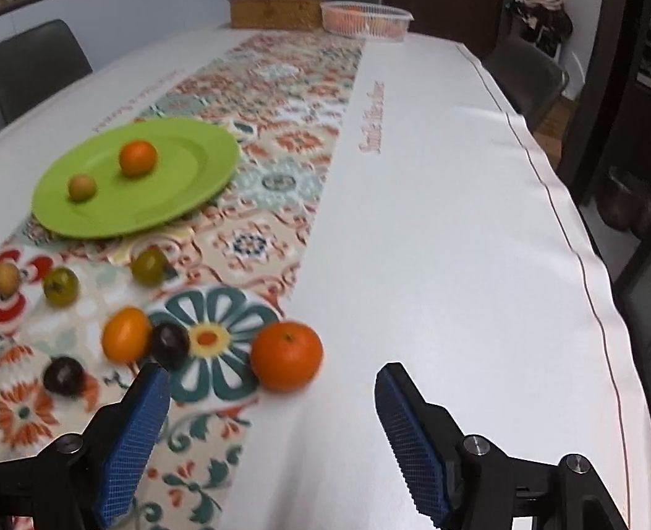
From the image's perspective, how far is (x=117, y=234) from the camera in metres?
0.27

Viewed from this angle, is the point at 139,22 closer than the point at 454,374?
No

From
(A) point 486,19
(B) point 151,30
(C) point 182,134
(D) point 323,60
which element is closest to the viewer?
(C) point 182,134

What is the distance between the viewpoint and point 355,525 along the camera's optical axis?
0.16m

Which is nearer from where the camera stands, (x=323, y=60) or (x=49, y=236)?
(x=49, y=236)

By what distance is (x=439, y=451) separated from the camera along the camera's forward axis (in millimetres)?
75

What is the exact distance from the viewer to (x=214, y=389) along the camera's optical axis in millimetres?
206

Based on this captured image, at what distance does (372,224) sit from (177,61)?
2.084ft

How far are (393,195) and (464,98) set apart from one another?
1.228 feet

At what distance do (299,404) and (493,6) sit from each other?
2531mm

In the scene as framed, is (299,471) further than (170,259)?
No

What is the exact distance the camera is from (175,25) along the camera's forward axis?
161.9 cm

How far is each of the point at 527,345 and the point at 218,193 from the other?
11.42 inches

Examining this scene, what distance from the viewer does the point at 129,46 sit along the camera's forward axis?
4.319 feet

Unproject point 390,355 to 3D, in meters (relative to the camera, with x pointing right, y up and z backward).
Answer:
(0.042, -0.056, -0.233)

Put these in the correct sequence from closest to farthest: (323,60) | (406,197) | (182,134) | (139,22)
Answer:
(406,197) → (182,134) → (323,60) → (139,22)

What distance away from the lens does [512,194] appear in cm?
38.1

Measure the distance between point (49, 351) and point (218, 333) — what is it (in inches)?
4.82

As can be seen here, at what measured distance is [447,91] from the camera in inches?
24.03

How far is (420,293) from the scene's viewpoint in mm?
271

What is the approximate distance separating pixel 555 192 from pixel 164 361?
1.441 feet

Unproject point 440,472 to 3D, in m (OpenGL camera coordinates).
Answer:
(0.026, -0.044, -0.071)

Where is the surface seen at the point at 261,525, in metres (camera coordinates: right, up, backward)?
(-0.027, -0.128, -0.154)
